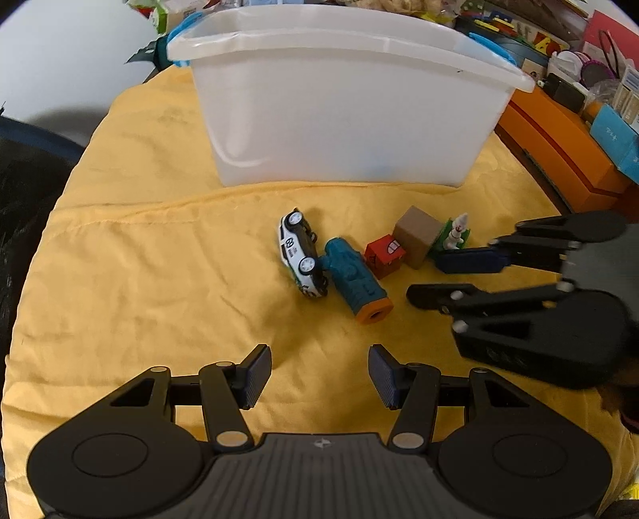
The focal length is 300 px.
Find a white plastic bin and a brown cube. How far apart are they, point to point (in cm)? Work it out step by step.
White plastic bin: at (344, 100), depth ≈ 17.2 cm
Brown cube: at (417, 236), depth ≈ 19.2 cm
Difference in the image plane ≈ 10.4 cm
Depth difference = 19.2 − 17.2 = 2.0 cm
Total distance = √(difference in the image plane² + depth difference²) = √(10.4² + 2.0²) = 10.6 cm
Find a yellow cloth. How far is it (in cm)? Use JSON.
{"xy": [160, 280], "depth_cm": 18.8}
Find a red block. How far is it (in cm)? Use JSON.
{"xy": [385, 256], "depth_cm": 19.3}
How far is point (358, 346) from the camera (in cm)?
17.7
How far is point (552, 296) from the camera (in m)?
0.103
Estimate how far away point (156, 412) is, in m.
0.064
